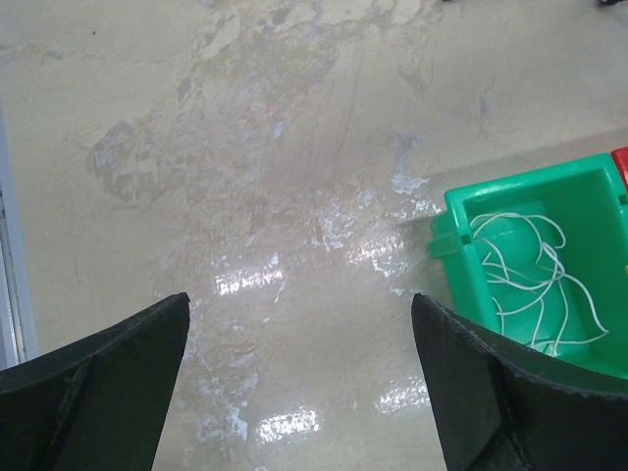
### Estimate how far from the lens pixel column 180, row 255 is.
[a] 331 mm [b] 153 mm
a

### Where along the depth axis is pixel column 427, row 119, counting from the camera?
[a] 161 mm [b] 742 mm [c] 75 mm [d] 345 mm
d

### Any idea how far pixel column 537, row 324 is from pixel column 552, row 374?
[a] 386 mm [b] 263 mm
b

### how far pixel column 57, row 276 from pixel column 445, row 422
[a] 579 mm [b] 345 mm
b

